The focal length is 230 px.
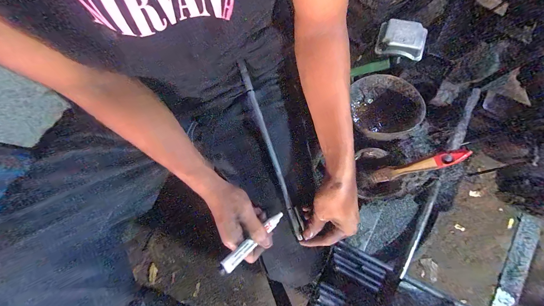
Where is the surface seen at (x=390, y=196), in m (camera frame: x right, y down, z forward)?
(0.199, 0.073, 0.384)

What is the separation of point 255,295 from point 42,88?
105.1cm

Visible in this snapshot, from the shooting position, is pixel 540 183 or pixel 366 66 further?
pixel 366 66

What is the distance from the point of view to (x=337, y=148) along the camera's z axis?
33.2 centimetres

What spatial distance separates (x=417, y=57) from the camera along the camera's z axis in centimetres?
44.2

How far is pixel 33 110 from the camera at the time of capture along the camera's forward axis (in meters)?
0.416

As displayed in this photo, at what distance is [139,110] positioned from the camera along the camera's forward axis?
340 millimetres

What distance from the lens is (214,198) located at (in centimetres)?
33.6

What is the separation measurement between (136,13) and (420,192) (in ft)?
1.409

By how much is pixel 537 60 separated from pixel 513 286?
38.5cm

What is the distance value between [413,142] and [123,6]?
1.360 feet

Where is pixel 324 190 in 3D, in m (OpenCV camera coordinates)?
(0.077, 0.056, 0.336)

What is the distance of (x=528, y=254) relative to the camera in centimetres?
40.8

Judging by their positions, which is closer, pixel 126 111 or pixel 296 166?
pixel 126 111

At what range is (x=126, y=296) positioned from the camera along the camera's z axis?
610 millimetres

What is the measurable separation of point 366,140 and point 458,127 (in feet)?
0.441

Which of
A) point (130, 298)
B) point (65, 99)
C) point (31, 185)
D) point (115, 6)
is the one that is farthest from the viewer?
point (130, 298)

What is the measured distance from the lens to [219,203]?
33.4 cm

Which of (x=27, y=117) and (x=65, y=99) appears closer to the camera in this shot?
(x=27, y=117)

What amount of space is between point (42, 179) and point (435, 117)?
0.709m

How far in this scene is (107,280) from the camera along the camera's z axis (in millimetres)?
578

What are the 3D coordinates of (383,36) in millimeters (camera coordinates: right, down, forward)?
(221, -231, 454)

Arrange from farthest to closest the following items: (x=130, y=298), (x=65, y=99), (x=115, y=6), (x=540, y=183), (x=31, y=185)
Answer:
(x=130, y=298) → (x=65, y=99) → (x=31, y=185) → (x=540, y=183) → (x=115, y=6)
